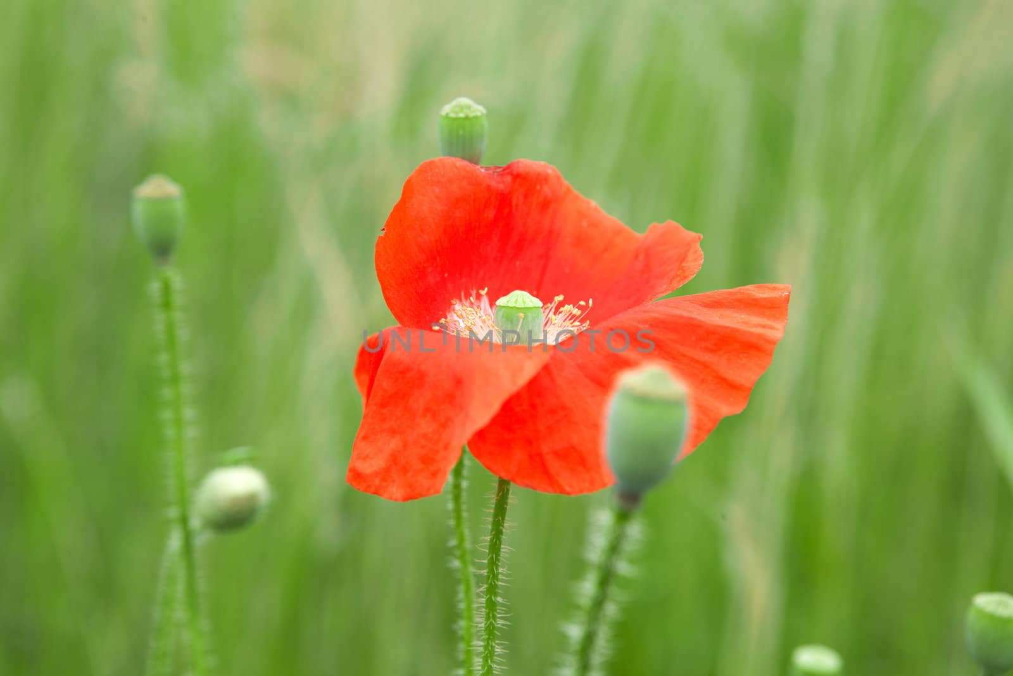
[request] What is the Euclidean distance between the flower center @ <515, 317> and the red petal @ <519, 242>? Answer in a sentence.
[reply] Between the flower center @ <515, 317> and the red petal @ <519, 242>, the distance is 0.020m.
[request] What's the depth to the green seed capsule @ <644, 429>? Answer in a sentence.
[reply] In camera coordinates, the green seed capsule @ <644, 429> has a depth of 0.192m.
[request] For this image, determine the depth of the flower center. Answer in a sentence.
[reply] From the look of it, the flower center is 0.262m from the camera.
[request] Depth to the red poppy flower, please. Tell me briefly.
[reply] The red poppy flower is at a depth of 0.244m.
